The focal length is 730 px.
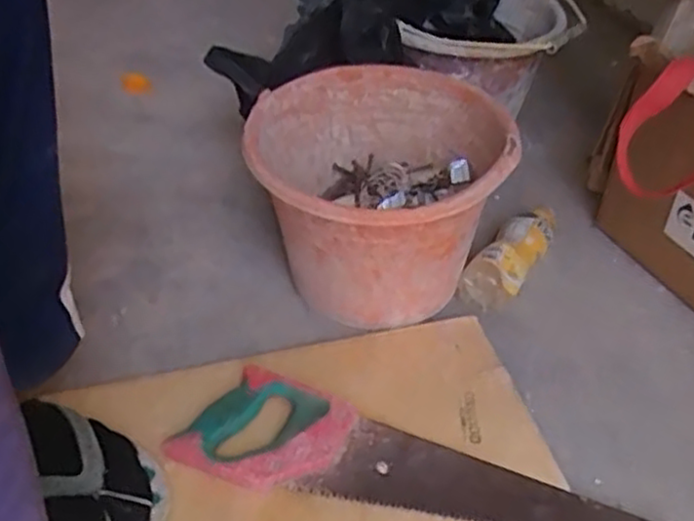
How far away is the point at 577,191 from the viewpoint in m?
0.981

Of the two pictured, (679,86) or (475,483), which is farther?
(679,86)

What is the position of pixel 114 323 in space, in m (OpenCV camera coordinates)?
(-0.239, 0.065, 0.753)

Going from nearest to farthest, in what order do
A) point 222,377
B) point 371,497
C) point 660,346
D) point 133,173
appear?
point 371,497 < point 222,377 < point 660,346 < point 133,173

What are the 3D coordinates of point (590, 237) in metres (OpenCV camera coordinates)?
(0.301, -0.028, 0.891)

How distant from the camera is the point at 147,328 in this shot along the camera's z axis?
761mm

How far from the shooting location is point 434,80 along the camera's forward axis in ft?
2.661

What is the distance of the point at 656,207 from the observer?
0.806 meters

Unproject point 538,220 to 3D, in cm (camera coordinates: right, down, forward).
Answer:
(22.1, -4.7, 83.3)

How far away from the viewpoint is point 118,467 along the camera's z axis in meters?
0.603

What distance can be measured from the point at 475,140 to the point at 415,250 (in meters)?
0.171

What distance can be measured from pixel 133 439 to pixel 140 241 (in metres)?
0.300

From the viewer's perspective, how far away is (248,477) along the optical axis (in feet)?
2.016

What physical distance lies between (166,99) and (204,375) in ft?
1.908

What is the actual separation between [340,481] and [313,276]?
0.691 feet

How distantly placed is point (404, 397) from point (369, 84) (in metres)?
0.354

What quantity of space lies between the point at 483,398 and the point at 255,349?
23.4cm

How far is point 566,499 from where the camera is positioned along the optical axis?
2.018 ft

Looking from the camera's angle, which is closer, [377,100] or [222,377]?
[222,377]

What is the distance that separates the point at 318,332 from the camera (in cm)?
76.6

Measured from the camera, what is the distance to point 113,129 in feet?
3.507

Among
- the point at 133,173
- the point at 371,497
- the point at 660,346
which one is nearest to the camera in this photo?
the point at 371,497

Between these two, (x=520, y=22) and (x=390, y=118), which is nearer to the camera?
(x=390, y=118)
